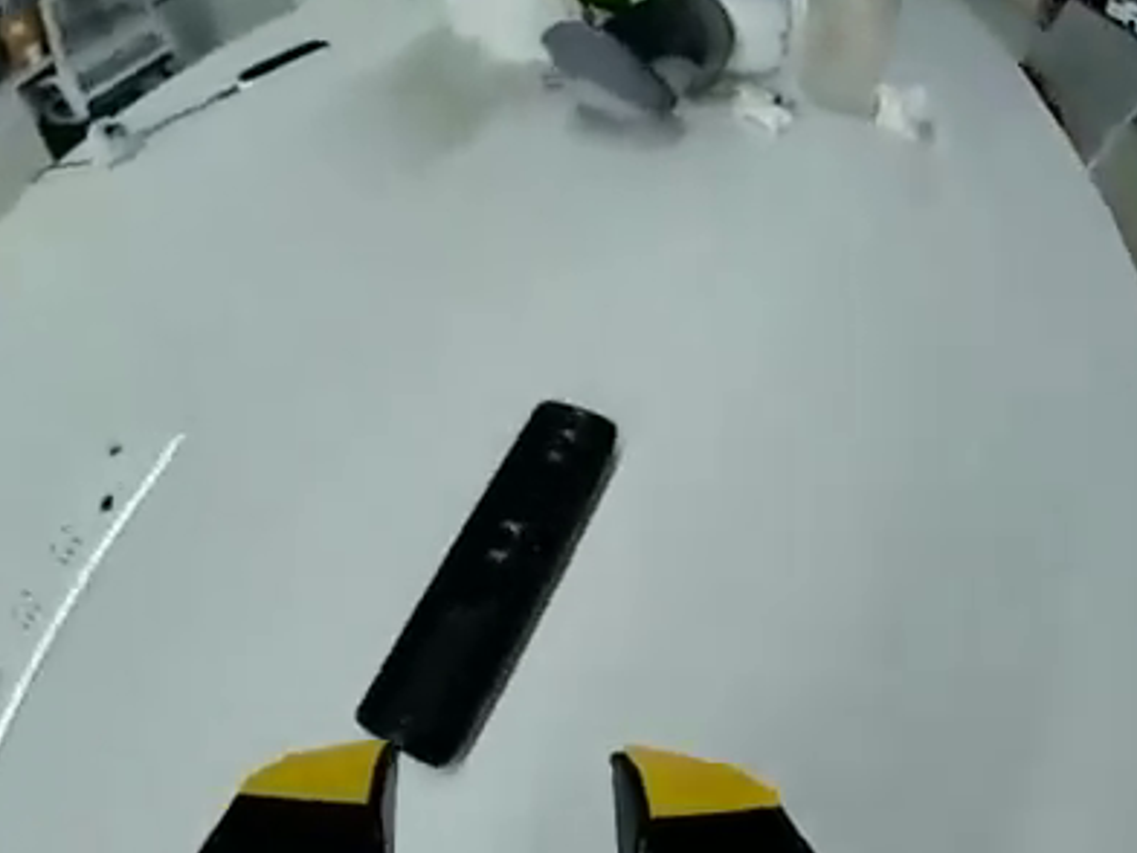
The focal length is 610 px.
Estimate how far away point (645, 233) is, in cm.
33.5
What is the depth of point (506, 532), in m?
0.23
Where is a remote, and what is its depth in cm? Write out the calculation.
Pixel: (491, 578)
Endpoints: (447, 555), (544, 608)
Size in the image = √((544 - 447)² + (608 - 555)²) = 111 px
Real size ≈ 4.1 cm
Distance from the camera = focal length · real size / size in the image = 610 · 4.1 / 111 = 22.5 cm
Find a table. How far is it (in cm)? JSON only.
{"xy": [862, 509], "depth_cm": 22.8}
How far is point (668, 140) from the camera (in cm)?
39.5
